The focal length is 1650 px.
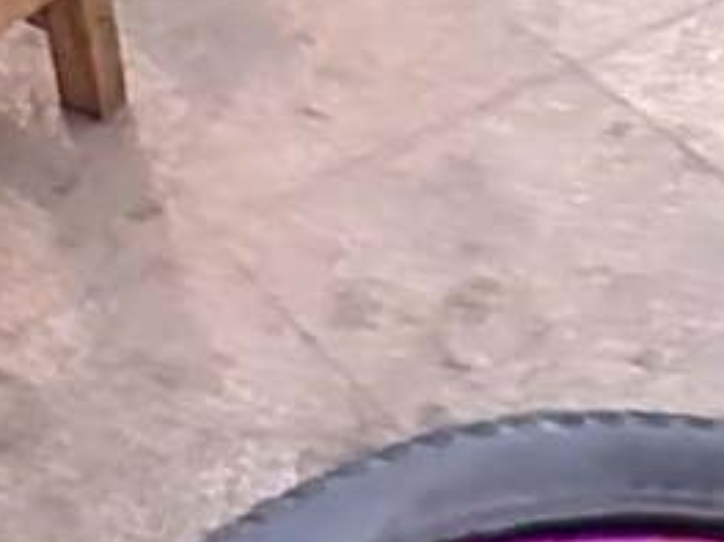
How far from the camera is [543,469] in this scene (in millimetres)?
730

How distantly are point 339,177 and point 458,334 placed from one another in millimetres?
156

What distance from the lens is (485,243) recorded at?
3.406ft

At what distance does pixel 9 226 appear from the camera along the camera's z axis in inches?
41.82

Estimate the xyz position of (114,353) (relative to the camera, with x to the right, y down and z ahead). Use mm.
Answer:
(-146, 48, 983)

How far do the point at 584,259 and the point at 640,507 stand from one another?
297 millimetres

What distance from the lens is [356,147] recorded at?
110.9cm

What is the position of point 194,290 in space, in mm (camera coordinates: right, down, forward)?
(-102, 11, 1016)

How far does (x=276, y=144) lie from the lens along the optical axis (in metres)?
1.12

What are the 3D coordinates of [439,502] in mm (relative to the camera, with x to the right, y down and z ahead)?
(32, 97, 699)

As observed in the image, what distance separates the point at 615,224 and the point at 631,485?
1.059 feet

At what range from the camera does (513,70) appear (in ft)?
3.84

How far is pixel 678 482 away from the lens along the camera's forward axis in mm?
759

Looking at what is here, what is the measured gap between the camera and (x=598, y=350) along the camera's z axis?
968mm

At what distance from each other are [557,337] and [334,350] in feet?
0.43

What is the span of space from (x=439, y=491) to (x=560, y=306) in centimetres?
29.4

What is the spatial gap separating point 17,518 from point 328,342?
0.21 m

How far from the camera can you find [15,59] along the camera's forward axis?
118.8 cm
